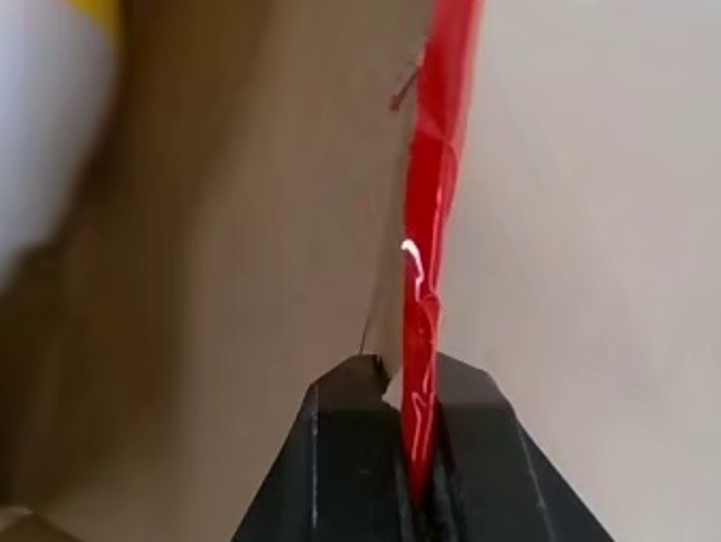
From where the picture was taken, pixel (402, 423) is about 73 millimetres away.
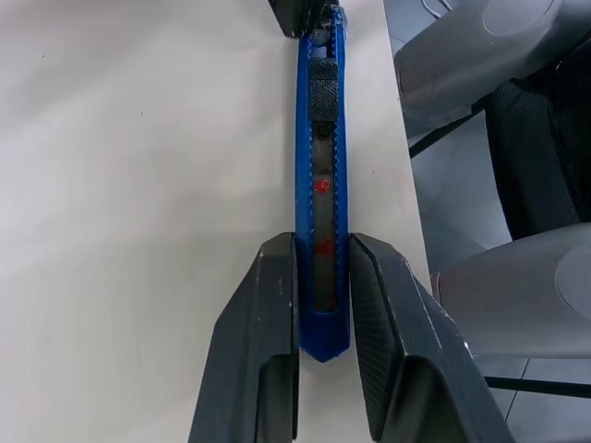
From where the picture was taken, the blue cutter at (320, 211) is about 98 millimetres away.
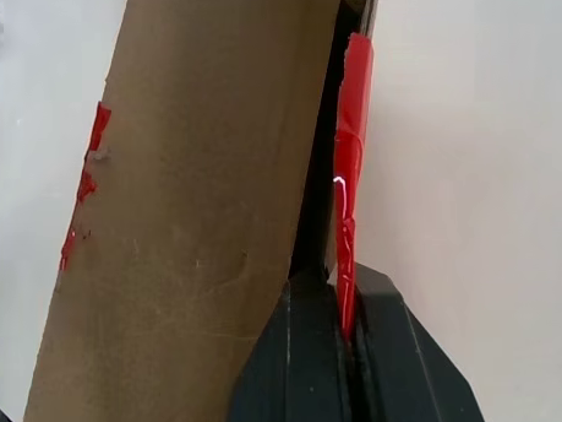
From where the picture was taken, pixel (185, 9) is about 119 millimetres away.
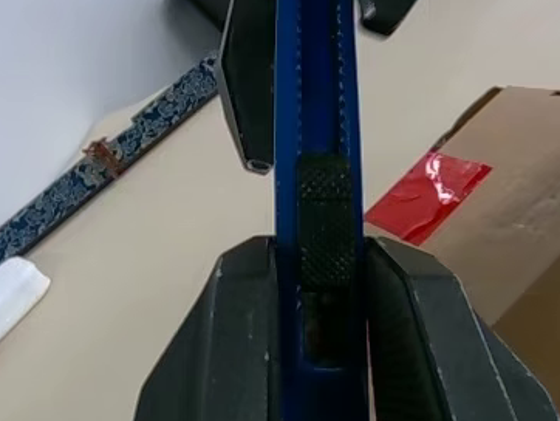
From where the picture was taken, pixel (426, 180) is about 230 millimetres away.
